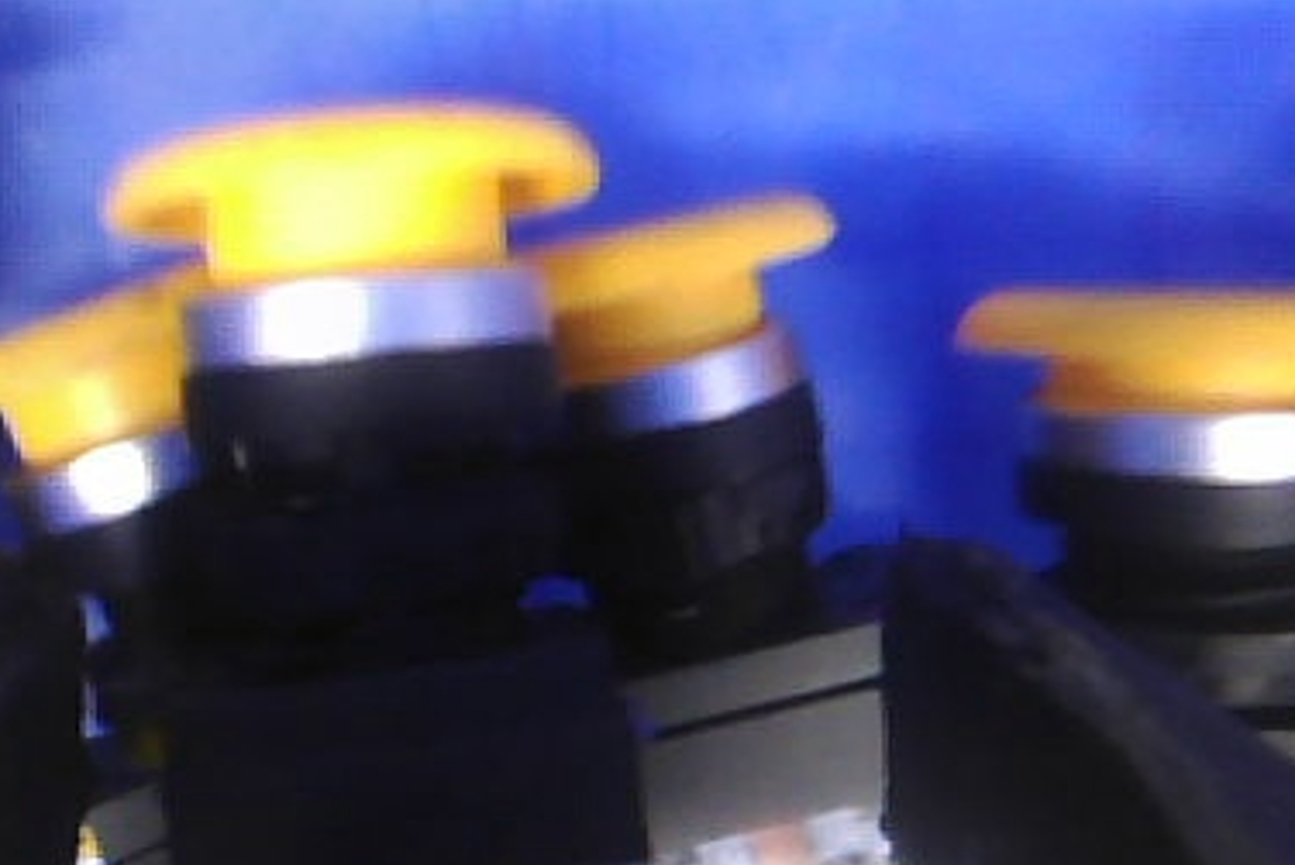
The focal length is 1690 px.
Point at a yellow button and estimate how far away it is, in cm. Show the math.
Position in the image: (373, 187)
Endpoints: (107, 212), (598, 171)
Size in the image = sqrt((598 - 107)**2 + (212 - 171)**2) = 493 px
Physical size ~ 3.6 cm
Distance from the camera = focal length * physical size / size in the image = 1690 * 3.6 / 493 = 12.3 cm
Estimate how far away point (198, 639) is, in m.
0.130
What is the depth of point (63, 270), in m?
0.169
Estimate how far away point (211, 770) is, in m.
0.114
